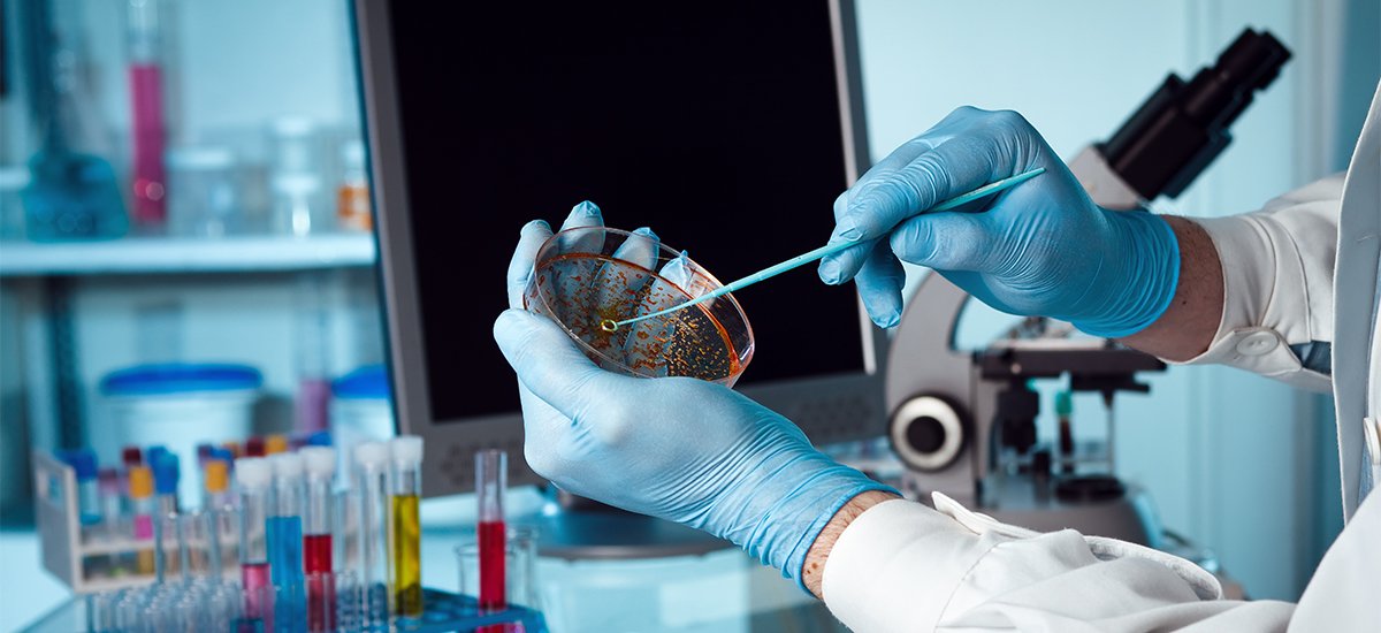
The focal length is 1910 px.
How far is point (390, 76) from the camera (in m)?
1.081
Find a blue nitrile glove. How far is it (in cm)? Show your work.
Pixel: (665, 437)
Edges: (495, 332), (817, 531)
Span in pixels = √((817 - 495)² + (531 - 332)²) = 379 px
Physical span ≈ 15.7 cm
Distance from the camera = focal length × physical span / span in pixels = 1910 × 15.7 / 379 = 79.1 cm
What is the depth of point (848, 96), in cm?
124.8
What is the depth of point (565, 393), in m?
0.786
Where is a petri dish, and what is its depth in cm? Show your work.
Pixel: (634, 290)
Edges: (538, 257), (750, 359)
Span in pixels = √((750 - 538)² + (359 - 257)²) = 235 px
Physical span ≈ 10.3 cm
Distance from the camera = focal length × physical span / span in pixels = 1910 × 10.3 / 235 = 83.7 cm
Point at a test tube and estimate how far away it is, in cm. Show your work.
Pixel: (373, 529)
Edges: (372, 442), (374, 625)
Span in pixels = √((374 - 372)² + (625 - 442)²) = 183 px
Physical span ≈ 9.8 cm
Distance from the camera = focal length × physical span / span in pixels = 1910 × 9.8 / 183 = 102.3 cm
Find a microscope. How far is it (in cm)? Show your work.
Pixel: (992, 382)
Edges: (959, 497), (1249, 29)
Span in pixels = √((1249 - 959)² + (497 - 29)²) = 551 px
Physical span ≈ 35.1 cm
Distance from the camera = focal length × physical span / span in pixels = 1910 × 35.1 / 551 = 121.7 cm
